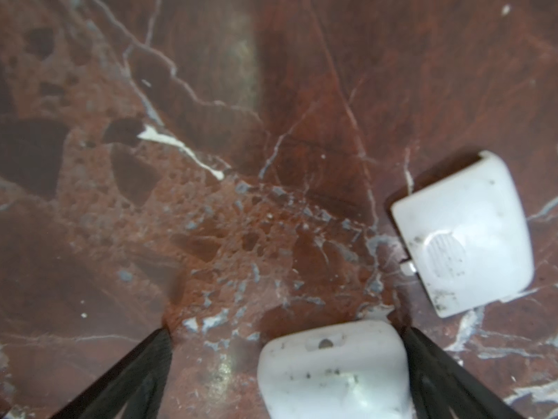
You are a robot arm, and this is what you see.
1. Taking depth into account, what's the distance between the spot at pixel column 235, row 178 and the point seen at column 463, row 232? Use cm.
7.5 centimetres
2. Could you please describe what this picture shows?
Two small, glossy white pieces lie on a reddish-brown, marble-like surface with pale veins, with a gripper's dark fingertips at the bottom edge.
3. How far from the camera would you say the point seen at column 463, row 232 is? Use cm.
7.4 centimetres
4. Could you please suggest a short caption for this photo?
White pieces on veined reddish-brown stone
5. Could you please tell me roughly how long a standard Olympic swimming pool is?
50 metres
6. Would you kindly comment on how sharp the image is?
Somewhat soft and slightly blurry
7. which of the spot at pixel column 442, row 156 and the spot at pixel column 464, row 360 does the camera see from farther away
The spot at pixel column 464, row 360
